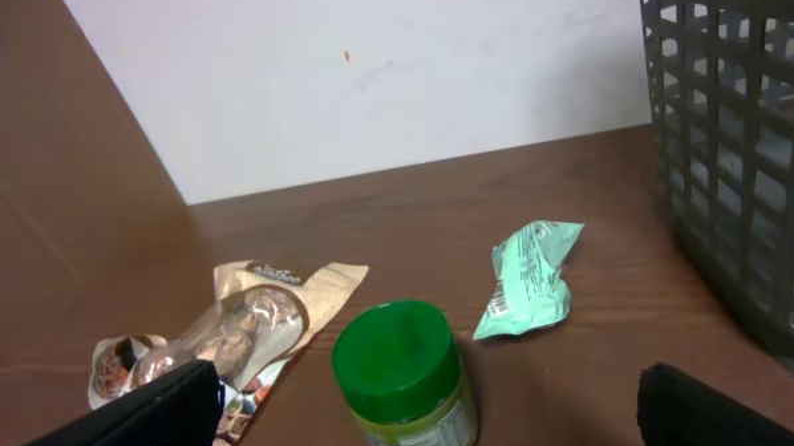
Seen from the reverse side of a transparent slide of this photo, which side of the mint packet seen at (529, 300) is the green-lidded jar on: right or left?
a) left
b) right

b

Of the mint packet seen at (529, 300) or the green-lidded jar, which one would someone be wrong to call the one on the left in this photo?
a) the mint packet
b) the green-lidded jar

a

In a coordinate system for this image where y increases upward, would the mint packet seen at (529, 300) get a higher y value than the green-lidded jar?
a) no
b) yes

b

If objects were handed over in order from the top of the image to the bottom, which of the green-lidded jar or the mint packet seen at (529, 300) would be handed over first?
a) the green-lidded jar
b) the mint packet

b

